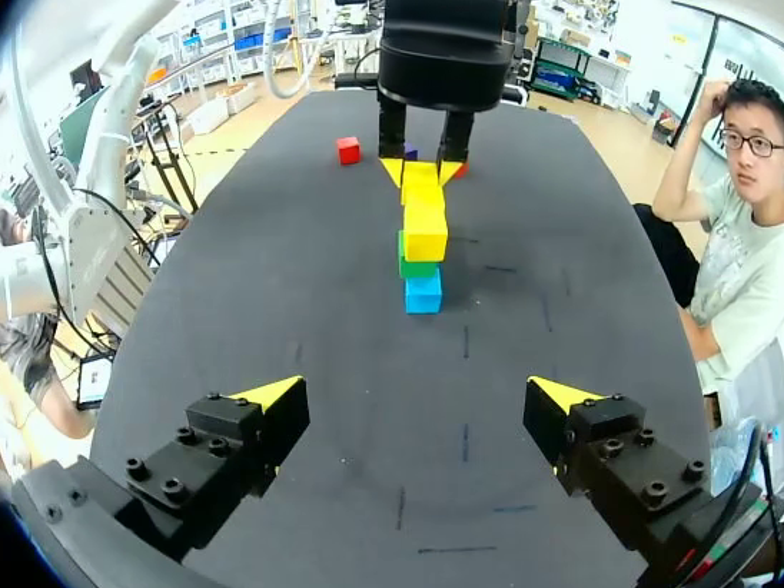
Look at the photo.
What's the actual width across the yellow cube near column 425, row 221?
3.0 cm.
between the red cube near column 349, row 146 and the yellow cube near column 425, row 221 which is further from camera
The red cube.
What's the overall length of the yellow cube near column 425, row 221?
4.4 cm.
